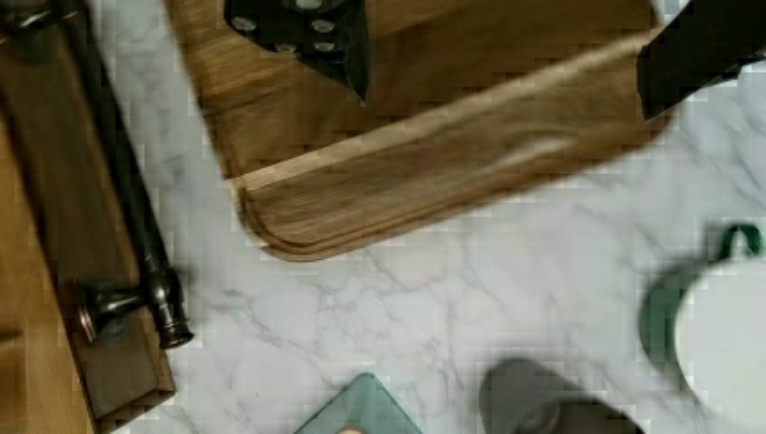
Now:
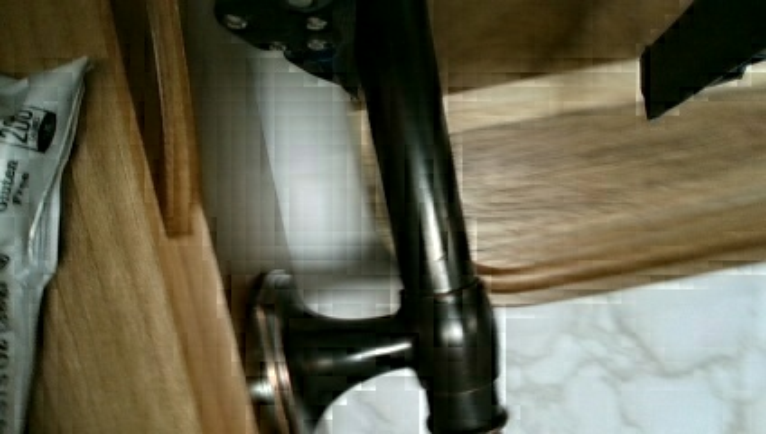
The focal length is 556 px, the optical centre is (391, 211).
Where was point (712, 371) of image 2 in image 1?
[432, 286]
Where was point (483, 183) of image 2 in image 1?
[290, 204]
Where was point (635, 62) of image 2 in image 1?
[354, 139]
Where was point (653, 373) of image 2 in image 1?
[400, 290]
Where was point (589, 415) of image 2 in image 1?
[371, 316]
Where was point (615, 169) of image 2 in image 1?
[353, 189]
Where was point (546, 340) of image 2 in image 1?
[342, 280]
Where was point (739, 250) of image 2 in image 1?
[422, 220]
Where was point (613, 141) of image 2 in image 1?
[350, 176]
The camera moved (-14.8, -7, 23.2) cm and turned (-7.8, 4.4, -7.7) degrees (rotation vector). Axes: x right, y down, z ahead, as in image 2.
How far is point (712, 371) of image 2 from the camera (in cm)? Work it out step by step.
Same point in image 1: (432, 286)
Lens distortion: small
With the camera's turn undone = (432, 286) rotated by (7.8, -4.4, 7.7) degrees = (384, 212)
Parallax in x = 384 - 712 = -328 px
Pixels from centre = 384 - 391 = -7 px
Depth = (focal length · move right - pixels from centre · move ahead) / parallax = (556 · (-14.8) - (-7) · 23.2) / (-328) = (-8228.8 - (-162.4)) / (-328) = -8066.4 / (-328) = 24.6 cm
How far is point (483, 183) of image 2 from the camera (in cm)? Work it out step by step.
Same point in image 1: (290, 204)
Lens distortion: small
With the camera's turn undone = (290, 204) rotated by (7.8, -4.4, 7.7) degrees = (251, 110)
Parallax in x = 251 - 483 = -232 px
Pixels from centre = 251 - 391 = -140 px
Depth = (focal length · move right - pixels from centre · move ahead) / parallax = (556 · (-14.8) - (-140) · 23.2) / (-232) = (-8228.8 - (-3248)) / (-232) = -4980.8 / (-232) = 21.5 cm
